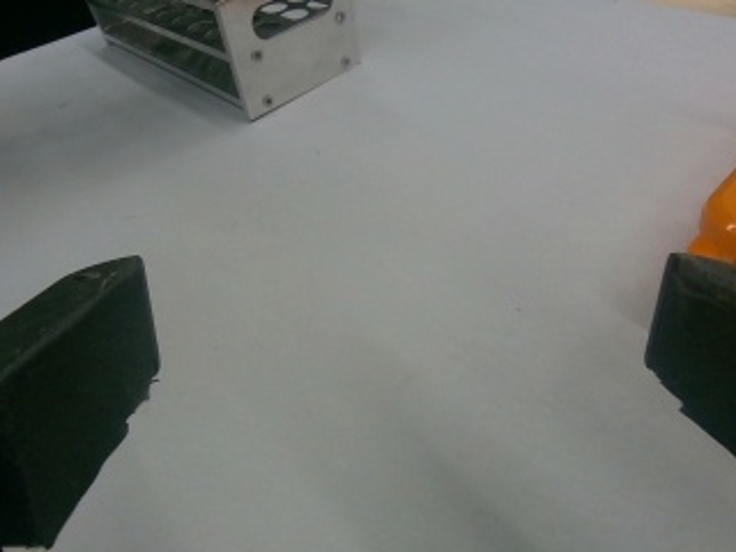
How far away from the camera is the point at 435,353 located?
0.192 metres

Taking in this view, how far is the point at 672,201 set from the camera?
0.767 feet

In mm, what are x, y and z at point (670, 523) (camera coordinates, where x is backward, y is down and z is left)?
(-144, 72, -87)

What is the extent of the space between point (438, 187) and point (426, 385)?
117mm

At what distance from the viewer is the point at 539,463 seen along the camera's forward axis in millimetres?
160

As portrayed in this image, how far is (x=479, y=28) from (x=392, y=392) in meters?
0.321

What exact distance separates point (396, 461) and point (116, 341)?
0.115 meters

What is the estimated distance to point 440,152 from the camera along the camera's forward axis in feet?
0.924

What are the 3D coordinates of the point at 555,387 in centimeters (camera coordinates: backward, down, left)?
(-17.7, 4.0, -6.6)

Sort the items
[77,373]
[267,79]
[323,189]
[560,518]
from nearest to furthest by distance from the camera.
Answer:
[77,373] < [560,518] < [323,189] < [267,79]

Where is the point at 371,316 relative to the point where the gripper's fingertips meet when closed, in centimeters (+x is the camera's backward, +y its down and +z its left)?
(-9.6, 0.8, 0.7)

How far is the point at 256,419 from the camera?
0.182 metres

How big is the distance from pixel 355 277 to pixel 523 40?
0.253m

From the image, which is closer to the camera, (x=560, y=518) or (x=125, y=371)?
(x=125, y=371)

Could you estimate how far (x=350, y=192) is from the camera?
267 millimetres

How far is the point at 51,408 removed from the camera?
0.202 feet

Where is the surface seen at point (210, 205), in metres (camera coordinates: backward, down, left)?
(-0.273, -0.039, 0.086)

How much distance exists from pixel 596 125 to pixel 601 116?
10 millimetres

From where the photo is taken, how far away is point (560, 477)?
156 mm

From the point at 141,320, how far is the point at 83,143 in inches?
12.43

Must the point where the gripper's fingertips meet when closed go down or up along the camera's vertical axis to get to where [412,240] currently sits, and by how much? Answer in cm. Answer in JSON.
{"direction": "up", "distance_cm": 2.5}

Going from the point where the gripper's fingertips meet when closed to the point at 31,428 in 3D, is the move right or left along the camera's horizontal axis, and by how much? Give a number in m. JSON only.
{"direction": "left", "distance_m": 0.048}

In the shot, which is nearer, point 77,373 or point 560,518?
point 77,373

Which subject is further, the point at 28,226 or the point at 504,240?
the point at 28,226

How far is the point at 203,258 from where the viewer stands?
0.803ft

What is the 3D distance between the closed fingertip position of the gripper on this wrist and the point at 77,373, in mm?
66

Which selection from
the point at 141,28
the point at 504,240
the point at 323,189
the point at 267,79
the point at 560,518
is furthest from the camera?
the point at 141,28
